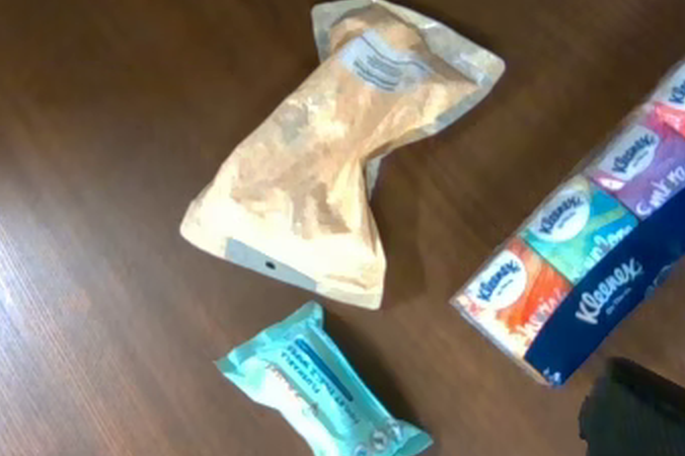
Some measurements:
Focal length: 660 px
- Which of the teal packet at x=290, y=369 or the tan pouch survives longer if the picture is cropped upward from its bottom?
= the tan pouch
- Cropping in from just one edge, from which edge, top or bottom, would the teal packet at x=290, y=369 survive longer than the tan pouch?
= top
